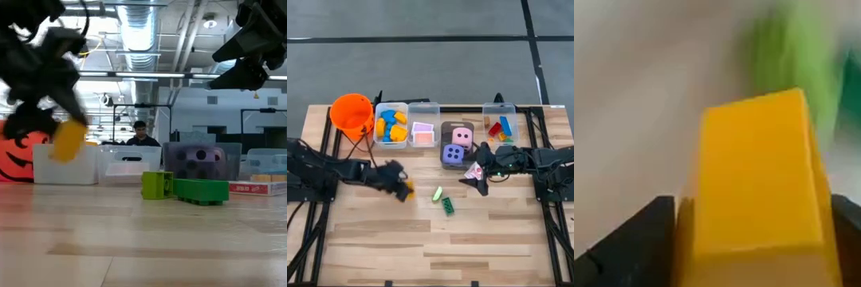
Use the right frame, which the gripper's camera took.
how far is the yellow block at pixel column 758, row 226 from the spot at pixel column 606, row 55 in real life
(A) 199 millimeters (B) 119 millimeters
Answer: (B)
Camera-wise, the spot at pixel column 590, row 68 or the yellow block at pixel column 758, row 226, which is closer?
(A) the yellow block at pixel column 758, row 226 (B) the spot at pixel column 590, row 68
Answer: (A)
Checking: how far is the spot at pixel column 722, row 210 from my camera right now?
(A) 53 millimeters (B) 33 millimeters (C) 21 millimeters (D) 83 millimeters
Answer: (D)
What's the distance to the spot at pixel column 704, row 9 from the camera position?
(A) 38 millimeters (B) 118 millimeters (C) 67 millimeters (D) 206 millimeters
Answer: (D)
